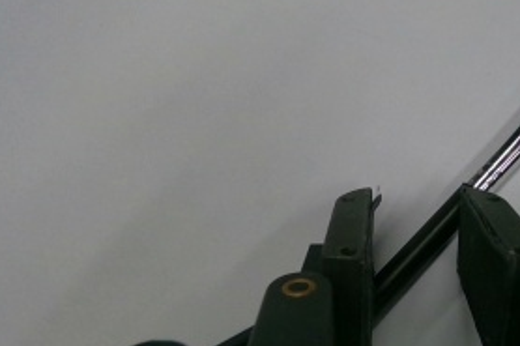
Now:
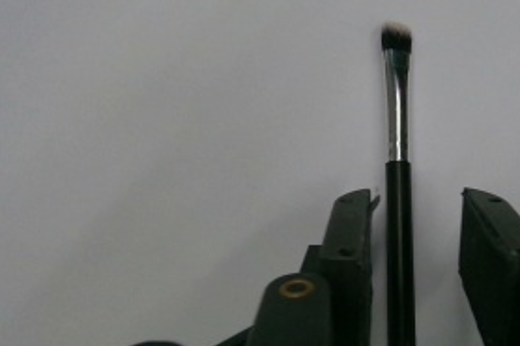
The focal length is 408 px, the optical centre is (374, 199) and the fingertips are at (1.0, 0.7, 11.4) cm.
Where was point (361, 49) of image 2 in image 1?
[380, 57]
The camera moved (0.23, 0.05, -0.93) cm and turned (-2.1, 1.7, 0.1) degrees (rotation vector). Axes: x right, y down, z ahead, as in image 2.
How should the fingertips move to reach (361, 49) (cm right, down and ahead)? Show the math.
Same point in image 1: (380, 57)
Lens distortion: small
Corrected for the turn = (380, 57) rotated by (2.1, -1.7, -0.1) degrees = (368, 40)
Parallax in y = 40 - 49 = -9 px, too small to triangulate
Depth ≈ 14.0 cm
Right of the camera = (x - centre x) · depth / focal length = (361 - 374) · 14.0 / 408 = -0.4 cm
Down from the camera = (y - centre y) · depth / focal length = (49 - 199) · 14.0 / 408 = -5.1 cm
Offset = (right, down, depth) - fingertips = (-0.4, -5.1, 14.0) - (1.0, 0.7, 11.4) = (-1.4, -5.8, 2.6) cm
Would closing now pinch that exact spot? no
